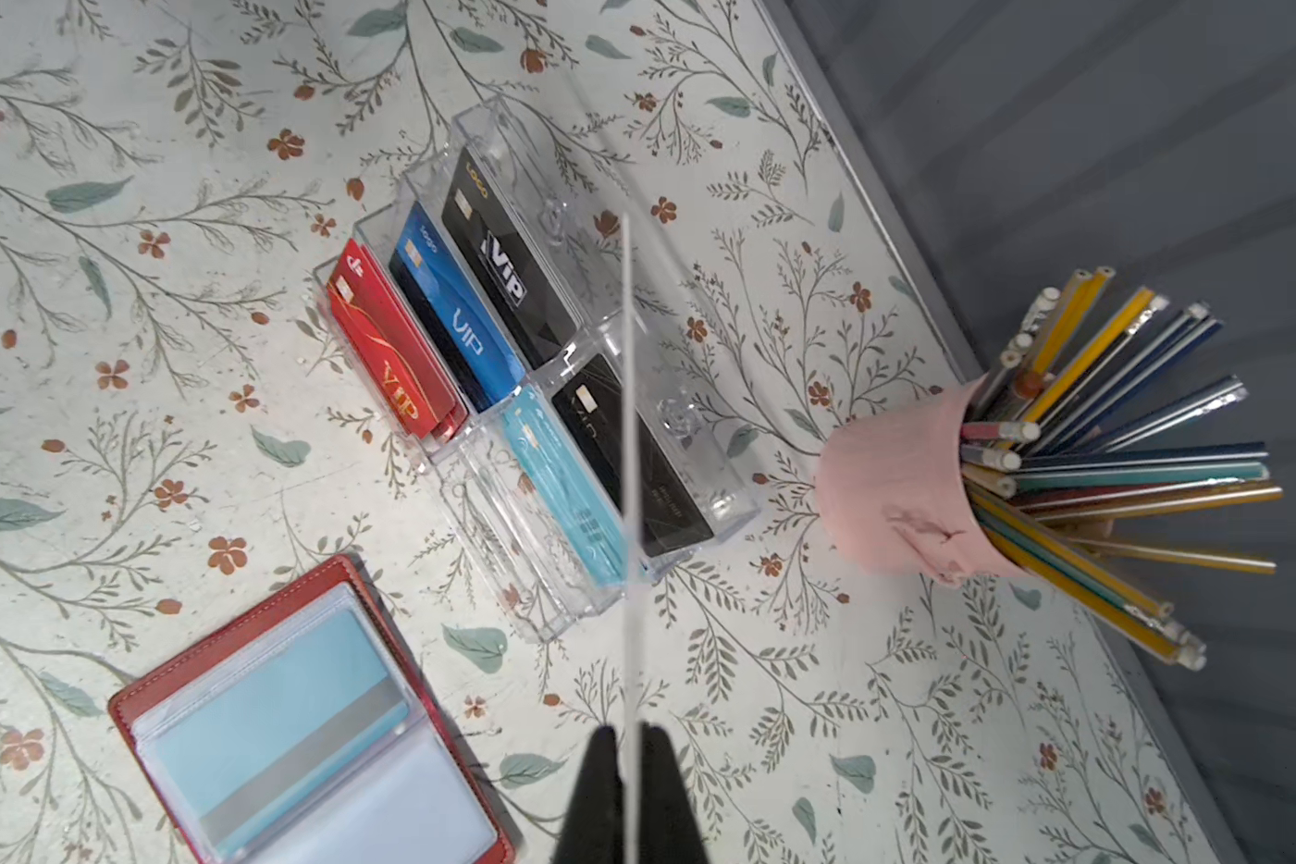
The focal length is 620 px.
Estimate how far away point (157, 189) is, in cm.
30.8
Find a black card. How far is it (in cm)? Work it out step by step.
Location: (476, 219)
Edge pixels: (453, 179), (559, 352)
Apparent size = sqrt((559 - 453)**2 + (352 - 179)**2) = 203 px
Physical size ~ 8.5 cm
Depth = focal length * physical size / apparent size = 620 * 8.5 / 203 = 26.0 cm
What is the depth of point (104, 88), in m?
0.31
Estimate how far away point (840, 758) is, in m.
0.35
